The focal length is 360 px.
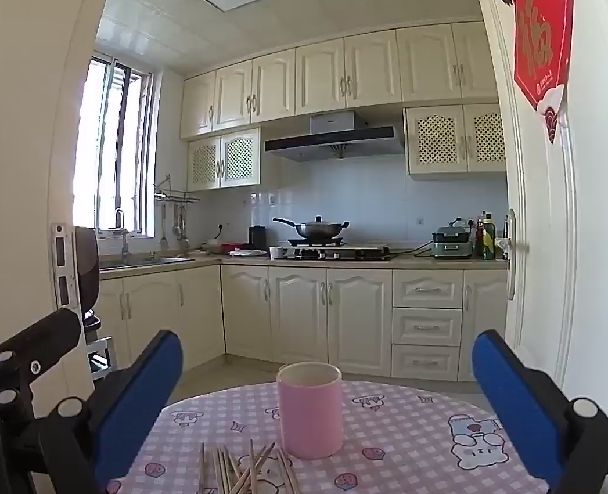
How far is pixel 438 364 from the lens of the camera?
1.886m

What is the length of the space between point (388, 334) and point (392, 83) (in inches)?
60.74

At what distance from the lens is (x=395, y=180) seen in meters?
2.460

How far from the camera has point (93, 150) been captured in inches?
84.90

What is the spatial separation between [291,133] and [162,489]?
2575 mm

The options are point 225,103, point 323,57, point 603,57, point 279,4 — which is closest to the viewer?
point 603,57

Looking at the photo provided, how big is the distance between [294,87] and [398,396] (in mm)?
2257

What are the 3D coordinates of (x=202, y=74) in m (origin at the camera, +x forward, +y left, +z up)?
(2.700, 0.879, 1.439)

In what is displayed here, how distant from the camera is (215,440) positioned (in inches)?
17.21

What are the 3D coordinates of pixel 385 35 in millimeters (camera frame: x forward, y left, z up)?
(2032, -522, 1398)

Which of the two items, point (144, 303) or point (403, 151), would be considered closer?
point (144, 303)

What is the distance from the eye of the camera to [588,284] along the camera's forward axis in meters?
0.436

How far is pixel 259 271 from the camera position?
234.9 cm

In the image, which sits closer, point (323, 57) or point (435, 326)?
point (435, 326)

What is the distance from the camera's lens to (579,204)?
464 mm

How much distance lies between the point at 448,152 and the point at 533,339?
1604 mm

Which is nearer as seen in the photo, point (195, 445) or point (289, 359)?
point (195, 445)

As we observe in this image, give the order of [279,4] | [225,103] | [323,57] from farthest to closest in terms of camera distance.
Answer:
[225,103]
[323,57]
[279,4]

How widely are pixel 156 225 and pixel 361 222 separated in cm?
157.0

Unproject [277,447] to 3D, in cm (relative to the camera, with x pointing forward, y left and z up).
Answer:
(42.4, 3.8, -26.8)

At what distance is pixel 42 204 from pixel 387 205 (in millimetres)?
2308

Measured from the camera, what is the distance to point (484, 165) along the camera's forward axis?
1.943 metres

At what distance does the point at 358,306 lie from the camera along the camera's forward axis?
6.793 ft
